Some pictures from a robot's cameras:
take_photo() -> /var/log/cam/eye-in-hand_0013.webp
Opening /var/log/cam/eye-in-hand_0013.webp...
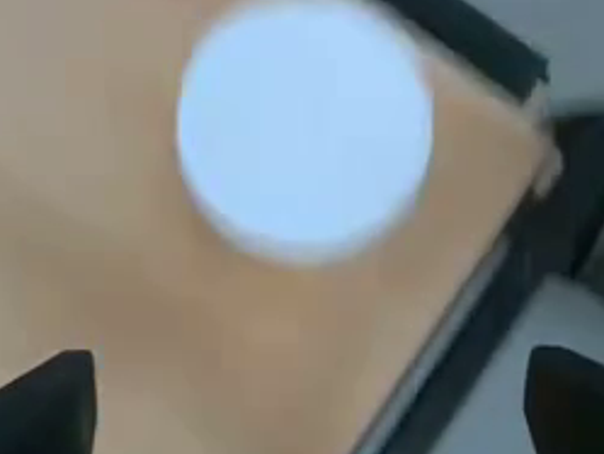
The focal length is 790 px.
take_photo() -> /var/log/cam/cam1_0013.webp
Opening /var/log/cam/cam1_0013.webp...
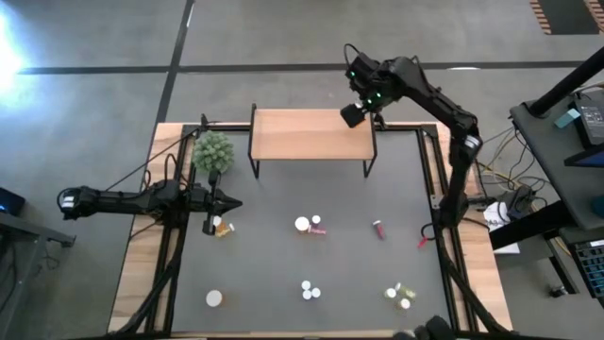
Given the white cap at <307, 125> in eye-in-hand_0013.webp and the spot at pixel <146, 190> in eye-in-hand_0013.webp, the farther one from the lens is the spot at pixel <146, 190> in eye-in-hand_0013.webp.
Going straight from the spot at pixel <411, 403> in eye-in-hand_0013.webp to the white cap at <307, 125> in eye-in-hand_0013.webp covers 7 cm.
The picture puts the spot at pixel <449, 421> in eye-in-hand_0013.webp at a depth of 18 cm.
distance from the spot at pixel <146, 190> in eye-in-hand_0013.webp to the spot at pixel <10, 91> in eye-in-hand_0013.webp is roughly 4 cm
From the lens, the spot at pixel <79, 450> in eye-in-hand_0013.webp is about 9 cm away.
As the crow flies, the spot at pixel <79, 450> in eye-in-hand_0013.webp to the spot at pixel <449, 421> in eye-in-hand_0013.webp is 10 cm.
